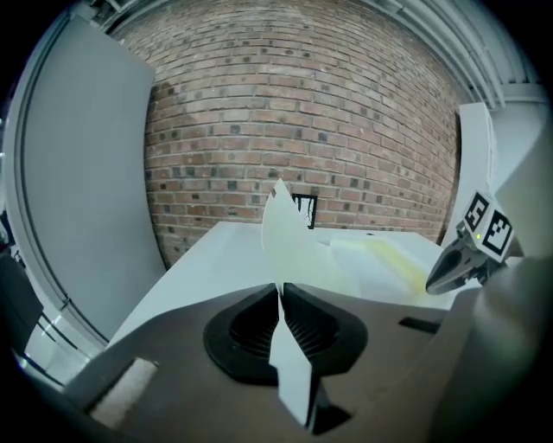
**Question:** How far does the spot at pixel (262, 144) lie from the point of view of this shot in m? Digits only.
**Answer:** 0.487

**Question:** Calculate the distance from the spot at pixel (226, 256) to the spot at pixel (262, 144). Answer in m. Digits only.
**Answer:** 0.443

**Question:** How much distance separates the camera from the spot at pixel (185, 216) in m? Digits only.
**Answer:** 0.568

**Question:** Checking: how far is the spot at pixel (307, 147) from my camera right now in m? Digits only.
**Answer:** 0.501

**Question:** checking depth order, the spot at pixel (363, 258) or the spot at pixel (244, 150) nearer the camera?
**Answer:** spot at pixel (363, 258)

